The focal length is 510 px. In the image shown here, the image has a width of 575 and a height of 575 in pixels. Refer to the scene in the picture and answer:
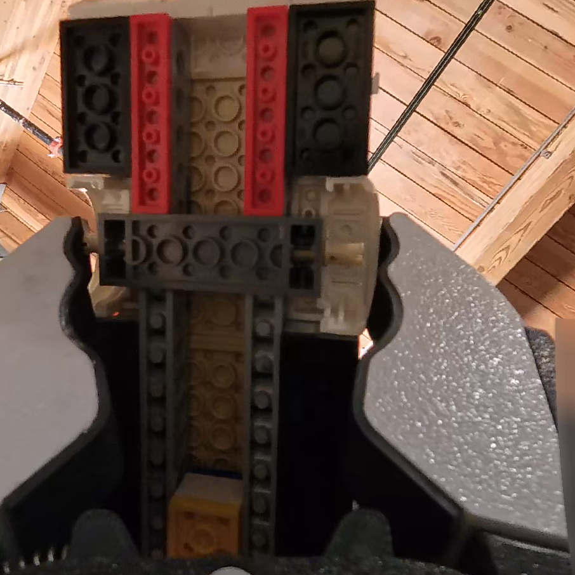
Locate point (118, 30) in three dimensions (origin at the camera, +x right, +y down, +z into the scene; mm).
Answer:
(-36, -54, 100)

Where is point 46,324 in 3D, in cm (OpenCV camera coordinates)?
(-4.2, 0.6, 8.6)

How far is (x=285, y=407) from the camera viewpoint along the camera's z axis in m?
0.114

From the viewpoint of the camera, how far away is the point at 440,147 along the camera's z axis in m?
2.361

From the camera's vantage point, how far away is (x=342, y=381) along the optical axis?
11.3cm

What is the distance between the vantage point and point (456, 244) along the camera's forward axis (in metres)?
2.477

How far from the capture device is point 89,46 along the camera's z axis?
10.1cm

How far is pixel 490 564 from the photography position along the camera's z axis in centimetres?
6.2

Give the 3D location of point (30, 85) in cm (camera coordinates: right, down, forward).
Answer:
(-147.3, -115.9, 268.3)

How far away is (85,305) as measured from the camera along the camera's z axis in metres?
0.100

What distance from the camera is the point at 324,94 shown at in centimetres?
10.0

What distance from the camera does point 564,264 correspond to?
7.863ft
